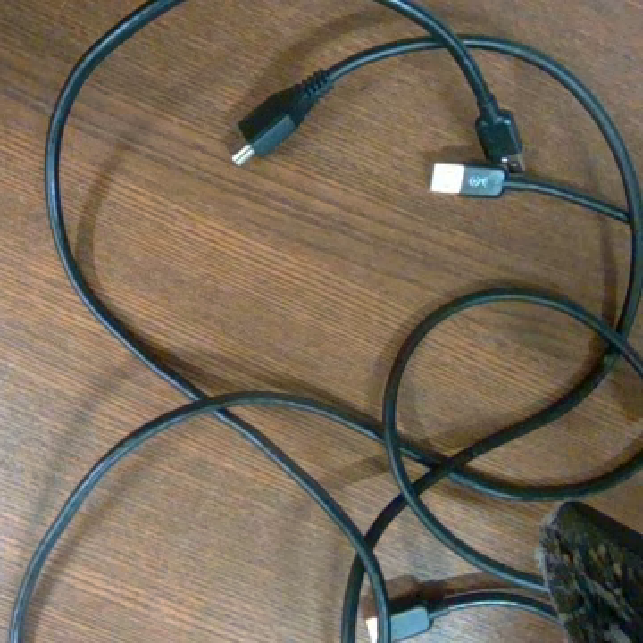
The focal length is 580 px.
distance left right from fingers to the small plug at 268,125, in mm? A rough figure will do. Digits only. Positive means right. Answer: -6
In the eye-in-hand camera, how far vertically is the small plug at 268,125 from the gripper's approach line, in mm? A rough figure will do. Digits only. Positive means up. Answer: 40
